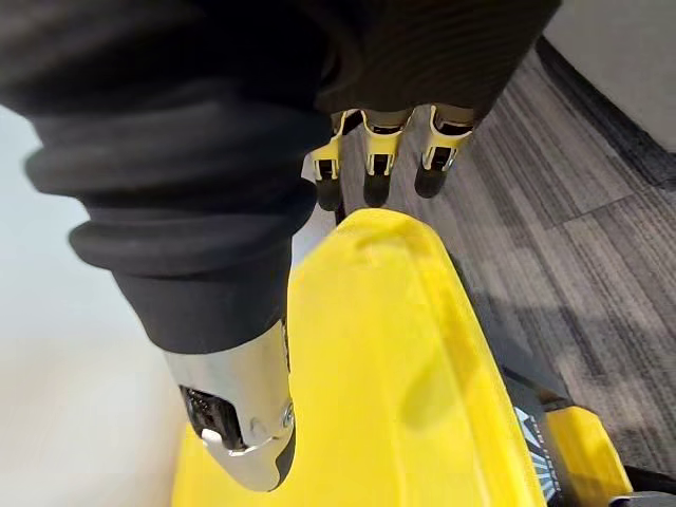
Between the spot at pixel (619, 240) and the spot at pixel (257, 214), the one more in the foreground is the spot at pixel (257, 214).
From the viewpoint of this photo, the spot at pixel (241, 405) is seven centimetres away.
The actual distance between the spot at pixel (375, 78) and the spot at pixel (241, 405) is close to eight centimetres.
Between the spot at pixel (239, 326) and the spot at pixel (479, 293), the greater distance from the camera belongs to the spot at pixel (479, 293).
